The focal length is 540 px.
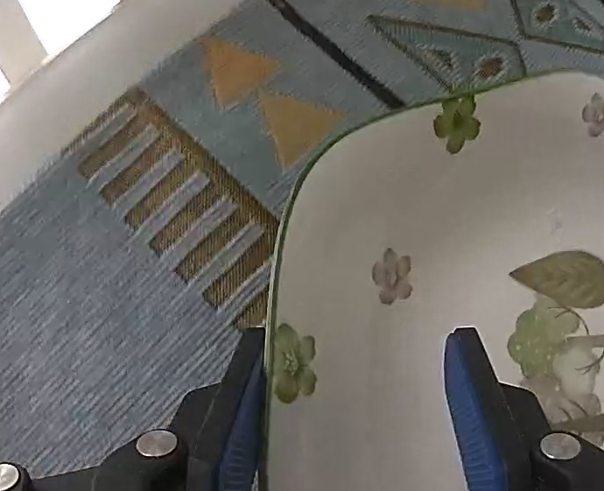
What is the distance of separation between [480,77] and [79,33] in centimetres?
13.9

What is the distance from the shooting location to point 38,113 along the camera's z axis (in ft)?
0.482

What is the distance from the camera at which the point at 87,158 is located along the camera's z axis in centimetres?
14.5

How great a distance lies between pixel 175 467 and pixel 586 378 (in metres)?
0.124

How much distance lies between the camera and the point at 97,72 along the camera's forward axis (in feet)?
0.501

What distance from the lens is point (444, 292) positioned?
145 mm

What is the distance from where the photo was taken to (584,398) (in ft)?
0.463

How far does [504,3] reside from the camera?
0.617 ft

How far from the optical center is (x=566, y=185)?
155mm

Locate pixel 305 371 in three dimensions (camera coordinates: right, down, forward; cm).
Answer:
(0.1, 2.8, 11.7)

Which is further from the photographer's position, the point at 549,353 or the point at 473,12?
the point at 473,12

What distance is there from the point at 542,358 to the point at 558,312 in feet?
0.051

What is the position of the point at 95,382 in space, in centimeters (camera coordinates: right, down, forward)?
(-5.5, 3.6, 13.1)

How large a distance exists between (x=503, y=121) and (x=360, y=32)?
0.194ft

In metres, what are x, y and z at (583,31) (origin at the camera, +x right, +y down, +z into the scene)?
(0.119, -0.090, 0.193)

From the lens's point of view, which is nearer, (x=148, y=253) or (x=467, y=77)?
(x=148, y=253)

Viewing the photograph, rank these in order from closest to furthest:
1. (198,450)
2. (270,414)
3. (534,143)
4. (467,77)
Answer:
(198,450) < (270,414) < (534,143) < (467,77)

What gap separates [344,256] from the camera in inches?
5.12

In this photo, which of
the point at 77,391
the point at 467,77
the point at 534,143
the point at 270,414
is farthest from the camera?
the point at 467,77

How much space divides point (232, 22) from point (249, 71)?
0.020m

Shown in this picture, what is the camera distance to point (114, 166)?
0.146m

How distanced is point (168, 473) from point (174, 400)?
5.8cm

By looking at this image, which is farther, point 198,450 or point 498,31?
point 498,31
